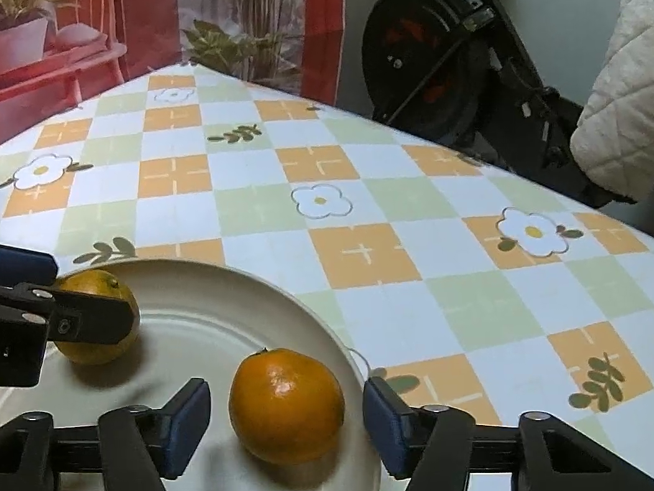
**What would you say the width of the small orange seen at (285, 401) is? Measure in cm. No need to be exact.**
4 centimeters or so.

